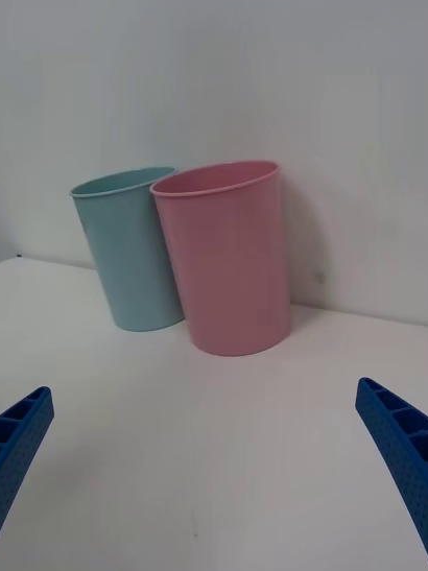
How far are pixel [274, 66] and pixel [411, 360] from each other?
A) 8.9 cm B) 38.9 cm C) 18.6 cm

B) 38.9 cm

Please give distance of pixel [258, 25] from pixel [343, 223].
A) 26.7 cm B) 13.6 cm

A) 26.7 cm

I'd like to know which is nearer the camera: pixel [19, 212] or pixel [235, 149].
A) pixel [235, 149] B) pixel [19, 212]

A) pixel [235, 149]

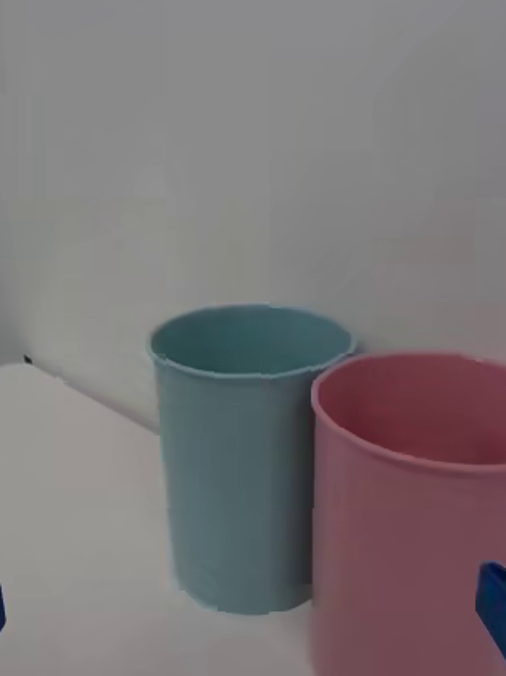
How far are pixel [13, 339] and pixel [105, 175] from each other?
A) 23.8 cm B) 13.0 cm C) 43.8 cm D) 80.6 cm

C) 43.8 cm

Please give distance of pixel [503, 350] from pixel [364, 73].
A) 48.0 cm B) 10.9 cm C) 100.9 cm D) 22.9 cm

D) 22.9 cm

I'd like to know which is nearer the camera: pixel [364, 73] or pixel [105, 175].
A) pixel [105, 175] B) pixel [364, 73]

B) pixel [364, 73]

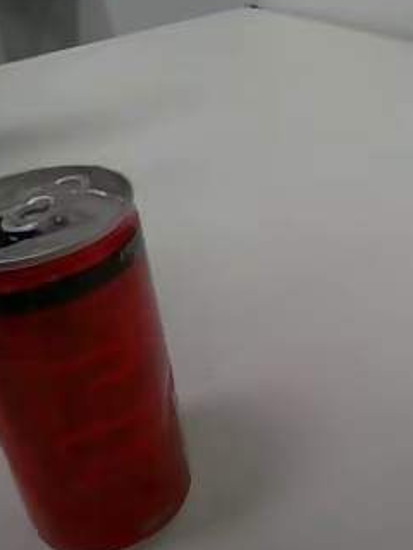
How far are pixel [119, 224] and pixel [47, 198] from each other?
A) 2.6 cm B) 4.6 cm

A) 2.6 cm

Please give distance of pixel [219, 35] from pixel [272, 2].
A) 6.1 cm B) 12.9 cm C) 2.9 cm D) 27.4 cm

B) 12.9 cm

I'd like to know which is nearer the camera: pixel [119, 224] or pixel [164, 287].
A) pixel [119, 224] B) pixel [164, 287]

A) pixel [119, 224]

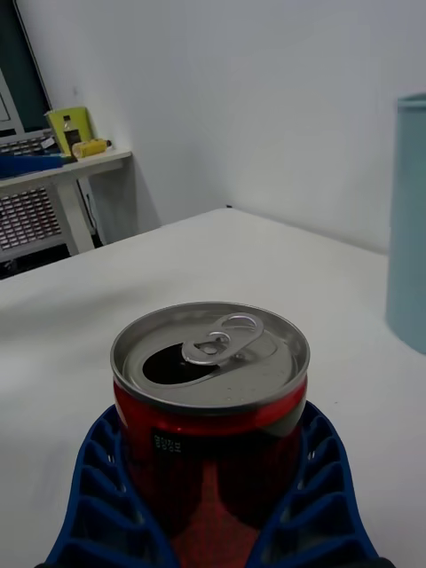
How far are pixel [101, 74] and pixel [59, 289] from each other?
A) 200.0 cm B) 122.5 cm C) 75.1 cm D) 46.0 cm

B) 122.5 cm

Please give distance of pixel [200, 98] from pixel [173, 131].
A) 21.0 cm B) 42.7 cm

A) 21.0 cm

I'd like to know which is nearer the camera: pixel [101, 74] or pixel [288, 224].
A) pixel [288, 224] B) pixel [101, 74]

A) pixel [288, 224]

